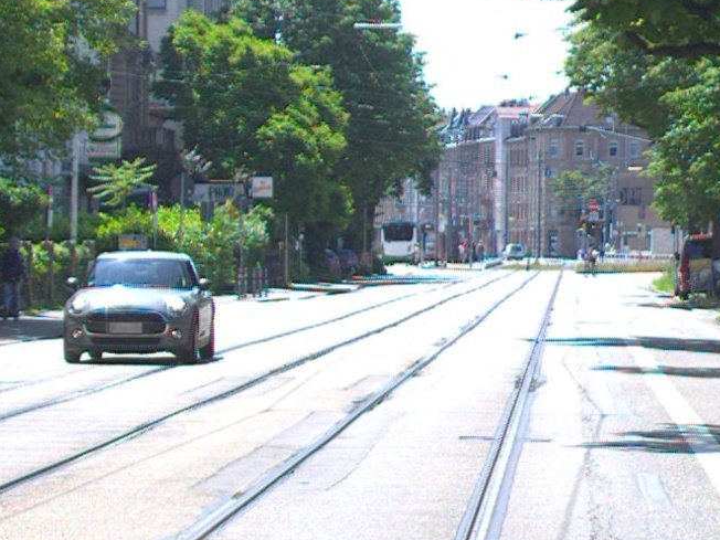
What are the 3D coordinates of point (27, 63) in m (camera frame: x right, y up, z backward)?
(-5.98, 3.68, -68.58)

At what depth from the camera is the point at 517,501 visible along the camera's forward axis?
23062mm

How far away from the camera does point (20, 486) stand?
941 inches

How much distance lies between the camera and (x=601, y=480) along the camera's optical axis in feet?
83.3

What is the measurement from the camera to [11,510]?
21774mm

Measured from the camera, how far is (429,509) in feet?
72.2

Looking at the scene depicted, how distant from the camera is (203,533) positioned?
787 inches

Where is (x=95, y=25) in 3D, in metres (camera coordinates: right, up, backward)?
(-4.69, 4.30, -67.70)

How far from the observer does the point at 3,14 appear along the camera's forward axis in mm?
68592

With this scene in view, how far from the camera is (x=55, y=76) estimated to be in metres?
71.5

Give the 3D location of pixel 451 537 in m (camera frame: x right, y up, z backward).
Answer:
(0.48, -1.40, -19.98)

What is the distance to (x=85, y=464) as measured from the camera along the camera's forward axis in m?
26.6
